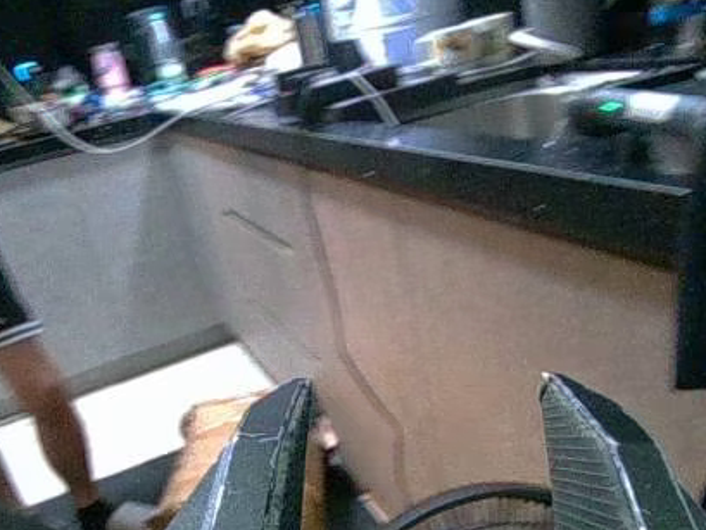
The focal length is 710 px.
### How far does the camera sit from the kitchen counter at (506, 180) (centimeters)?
about 53.5 centimeters

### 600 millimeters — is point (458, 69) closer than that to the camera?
nope

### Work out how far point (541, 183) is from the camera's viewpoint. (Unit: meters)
about 0.497 meters

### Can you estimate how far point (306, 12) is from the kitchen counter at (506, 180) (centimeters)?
about 68.0 centimeters

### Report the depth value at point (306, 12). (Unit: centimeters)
about 110.3 centimeters

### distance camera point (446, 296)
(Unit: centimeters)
about 71.0 centimeters

